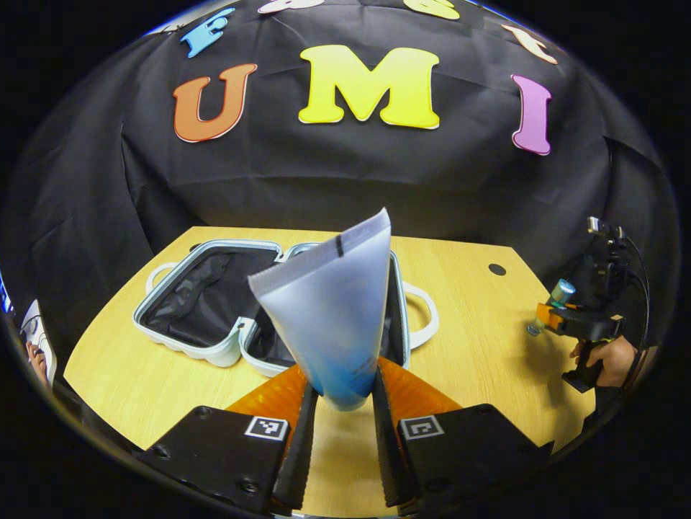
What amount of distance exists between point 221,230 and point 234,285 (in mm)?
355

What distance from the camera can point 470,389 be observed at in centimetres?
25.8

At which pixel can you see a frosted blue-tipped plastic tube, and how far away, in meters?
(330,317), 0.067 meters

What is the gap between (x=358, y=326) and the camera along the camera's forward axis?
7.4 centimetres

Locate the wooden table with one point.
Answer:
[127, 375]

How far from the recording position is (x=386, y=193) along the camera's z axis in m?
0.550

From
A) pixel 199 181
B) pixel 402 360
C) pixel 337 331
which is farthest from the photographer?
pixel 199 181

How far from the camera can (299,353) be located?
0.076 m

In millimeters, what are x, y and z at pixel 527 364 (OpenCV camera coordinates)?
(335, 219, 275)

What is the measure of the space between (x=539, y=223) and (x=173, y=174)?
120.0cm

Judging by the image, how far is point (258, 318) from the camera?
1.049 ft

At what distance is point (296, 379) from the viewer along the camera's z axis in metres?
0.108

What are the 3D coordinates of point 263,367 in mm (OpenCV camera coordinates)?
(-104, 153, 244)

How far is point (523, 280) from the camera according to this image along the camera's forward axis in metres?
0.468

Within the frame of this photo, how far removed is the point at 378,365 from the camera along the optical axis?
12.5cm

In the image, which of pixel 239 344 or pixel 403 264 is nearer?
pixel 239 344

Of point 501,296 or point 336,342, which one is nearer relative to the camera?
point 336,342

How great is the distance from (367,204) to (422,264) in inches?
8.77

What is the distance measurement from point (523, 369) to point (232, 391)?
0.486 metres
